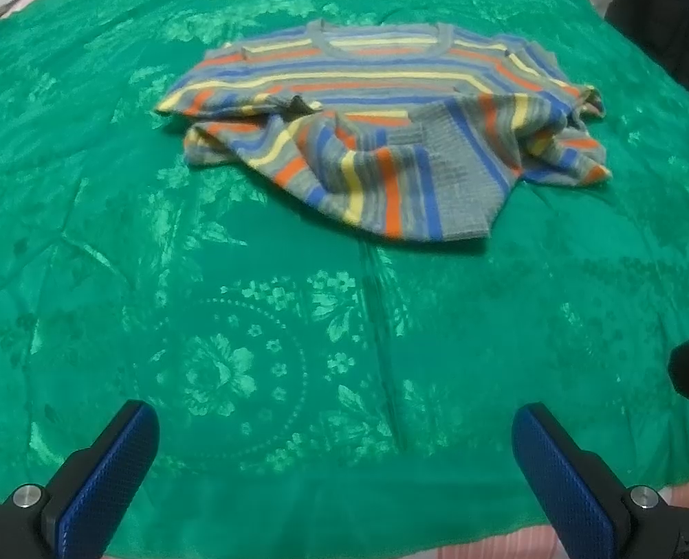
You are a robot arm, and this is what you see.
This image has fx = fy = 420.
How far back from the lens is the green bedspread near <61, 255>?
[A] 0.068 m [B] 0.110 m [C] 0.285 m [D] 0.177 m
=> [C] 0.285 m
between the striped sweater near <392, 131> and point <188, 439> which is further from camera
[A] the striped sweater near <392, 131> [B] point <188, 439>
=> [A] the striped sweater near <392, 131>
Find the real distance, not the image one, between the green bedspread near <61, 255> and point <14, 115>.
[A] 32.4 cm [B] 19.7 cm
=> [A] 32.4 cm
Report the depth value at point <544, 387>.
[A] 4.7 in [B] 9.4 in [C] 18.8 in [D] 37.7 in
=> [B] 9.4 in
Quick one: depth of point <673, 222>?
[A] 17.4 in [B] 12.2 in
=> [B] 12.2 in
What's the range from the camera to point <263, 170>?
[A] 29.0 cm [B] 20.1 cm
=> [A] 29.0 cm
